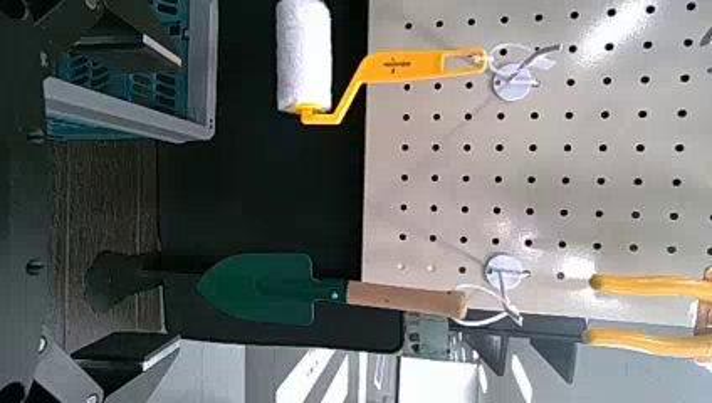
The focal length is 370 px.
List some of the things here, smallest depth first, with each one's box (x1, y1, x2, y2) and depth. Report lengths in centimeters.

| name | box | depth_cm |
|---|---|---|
| yellow handled tool | [583, 275, 712, 358] | 24.0 |
| yellow paint roller | [277, 0, 489, 124] | 26.6 |
| yellow handled tool | [294, 49, 489, 124] | 27.4 |
| green garden trowel | [198, 254, 467, 326] | 29.1 |
| blue plastic crate | [47, 0, 190, 141] | 29.5 |
| white pegboard | [363, 0, 712, 326] | 31.6 |
| white round hook | [492, 64, 536, 102] | 32.5 |
| white round hook | [485, 255, 529, 290] | 33.4 |

